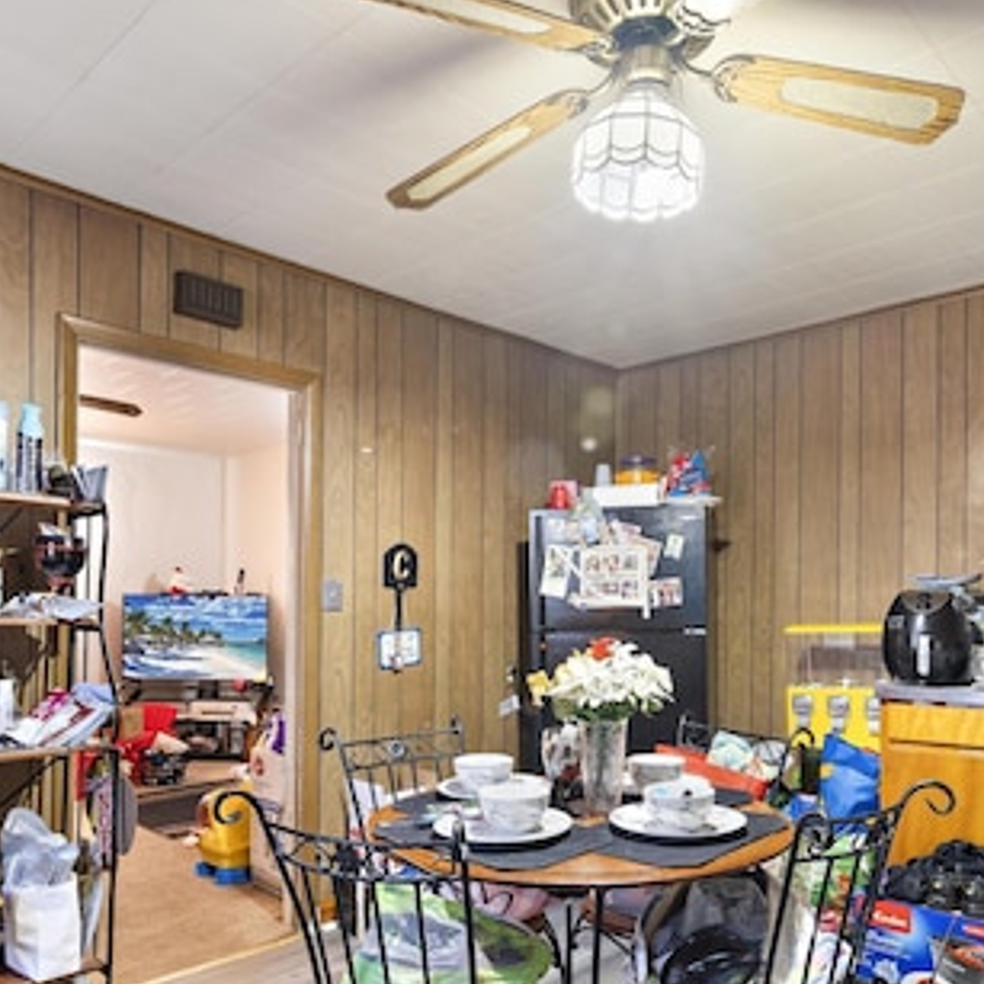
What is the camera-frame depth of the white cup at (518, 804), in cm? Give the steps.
Edge pixels: (476, 800), (549, 800)
Physical span across the view ≈ 14.2 cm
Span in pixels = 549 − 476 = 73 px
Focal length ≈ 910 px
Distance = focal length × physical span ÷ span in pixels = 910 × 14.2 ÷ 73 = 177.0 cm
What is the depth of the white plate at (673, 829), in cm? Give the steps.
Edge pixels: (608, 822), (748, 824)
Physical span across the view ≈ 28.6 cm
Span in pixels = √((748 − 608)² + (824 − 822)²) = 140 px
Distance = focal length × physical span ÷ span in pixels = 910 × 28.6 ÷ 140 = 185.9 cm
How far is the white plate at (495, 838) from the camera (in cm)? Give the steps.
Edge pixels: (432, 829), (572, 828)
Physical span across the view ≈ 27.8 cm
Span in pixels = √((572 − 432)² + (829 − 828)²) = 140 px
Distance = focal length × physical span ÷ span in pixels = 910 × 27.8 ÷ 140 = 180.7 cm
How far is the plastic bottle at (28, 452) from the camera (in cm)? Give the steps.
Edge pixels: (30, 401), (30, 492)
Physical span across the view ≈ 25.5 cm
Span in pixels = 492 − 401 = 91 px
Distance = focal length × physical span ÷ span in pixels = 910 × 25.5 ÷ 91 = 255.0 cm
